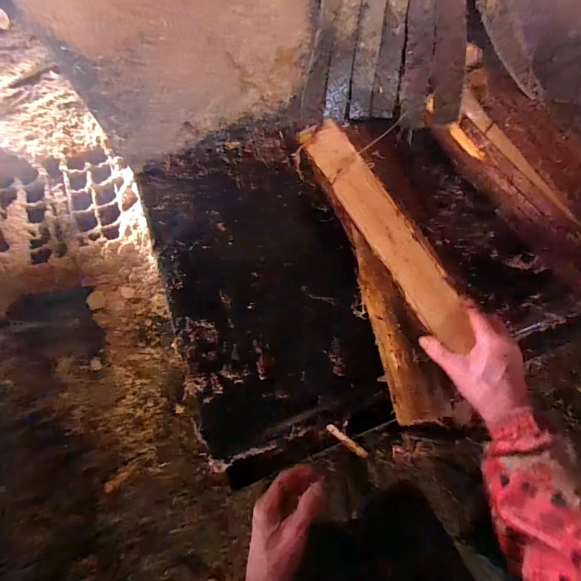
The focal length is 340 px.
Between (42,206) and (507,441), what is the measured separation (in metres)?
2.06

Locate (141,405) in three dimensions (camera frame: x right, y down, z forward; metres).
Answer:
(-0.553, 0.426, 1.298)

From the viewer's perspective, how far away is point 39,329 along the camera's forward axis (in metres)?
1.57

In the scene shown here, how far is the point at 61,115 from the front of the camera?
178.1 cm

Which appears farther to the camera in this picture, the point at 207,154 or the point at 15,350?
the point at 15,350

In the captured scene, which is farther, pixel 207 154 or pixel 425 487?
pixel 425 487

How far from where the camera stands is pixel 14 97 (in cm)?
187.0

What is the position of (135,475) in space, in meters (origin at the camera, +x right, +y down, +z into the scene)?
(-0.547, 0.652, 1.245)

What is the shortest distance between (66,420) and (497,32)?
1.70 meters

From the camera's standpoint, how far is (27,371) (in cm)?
153.8

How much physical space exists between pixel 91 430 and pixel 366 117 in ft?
4.60

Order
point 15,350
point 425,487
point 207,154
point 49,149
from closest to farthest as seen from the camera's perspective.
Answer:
point 207,154, point 425,487, point 15,350, point 49,149

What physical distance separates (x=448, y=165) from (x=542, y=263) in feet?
0.74

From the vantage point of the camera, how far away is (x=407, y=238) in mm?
475

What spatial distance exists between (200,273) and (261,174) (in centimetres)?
22.2

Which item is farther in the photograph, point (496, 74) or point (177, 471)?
point (177, 471)

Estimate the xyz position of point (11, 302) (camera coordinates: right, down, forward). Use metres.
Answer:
(-1.234, 0.044, 1.527)

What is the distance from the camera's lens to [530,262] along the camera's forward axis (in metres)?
0.53

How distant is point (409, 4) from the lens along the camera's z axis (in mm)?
478

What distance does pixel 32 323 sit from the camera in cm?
157.1

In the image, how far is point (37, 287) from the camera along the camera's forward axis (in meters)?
1.57

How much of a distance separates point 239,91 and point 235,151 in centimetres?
11.1

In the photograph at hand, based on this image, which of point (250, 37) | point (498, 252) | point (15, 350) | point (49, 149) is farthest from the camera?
point (49, 149)
